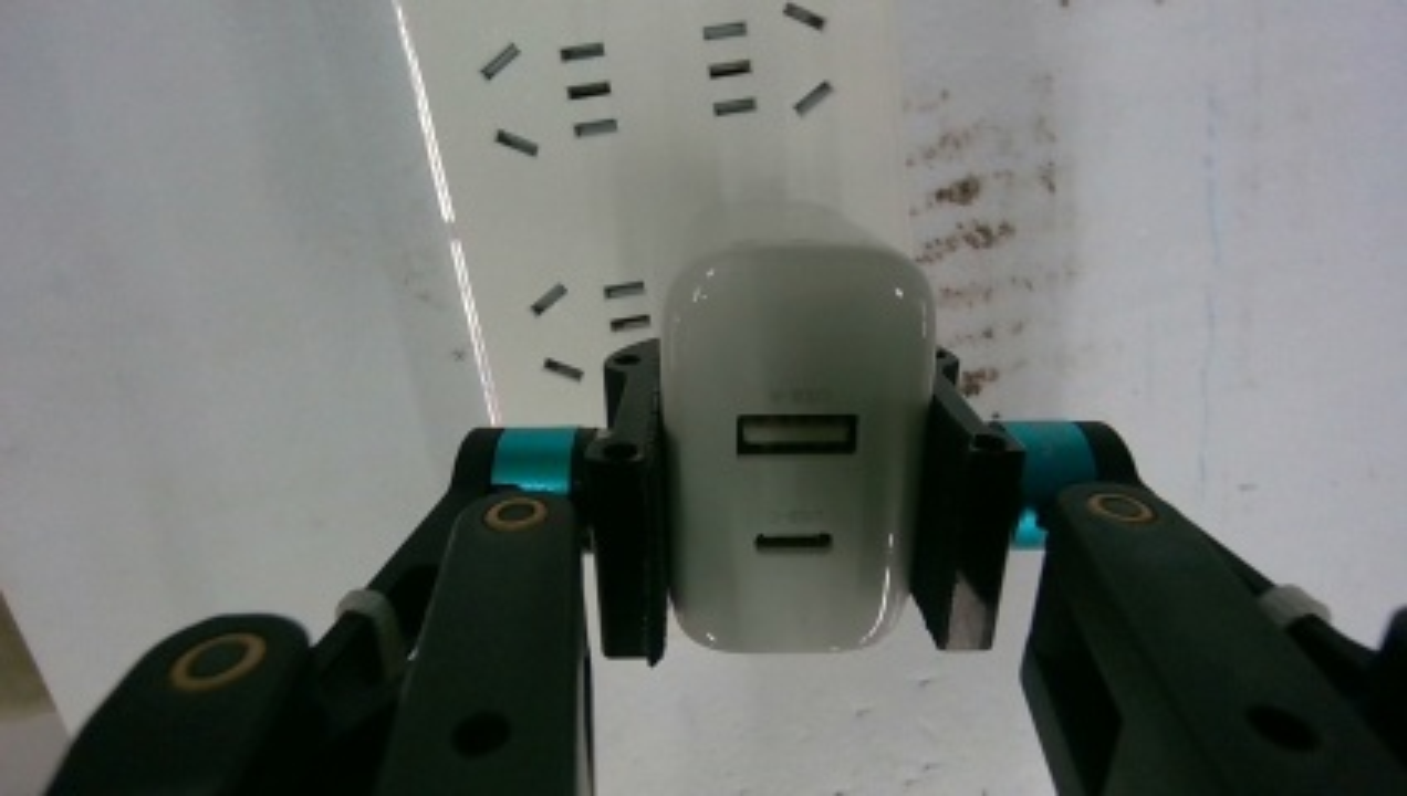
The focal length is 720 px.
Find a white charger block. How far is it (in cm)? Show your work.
Location: (798, 482)
Edge pixels: (668, 447), (920, 447)
Size in the image = 920 − 668 = 252 px
True size ≈ 3.2 cm
Depth = focal length × true size ÷ size in the image = 720 × 3.2 ÷ 252 = 9.1 cm
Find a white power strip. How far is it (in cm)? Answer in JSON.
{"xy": [665, 184], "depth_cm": 13.2}
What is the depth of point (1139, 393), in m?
0.18
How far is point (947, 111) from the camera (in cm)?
15.9
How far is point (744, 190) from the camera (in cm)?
13.3
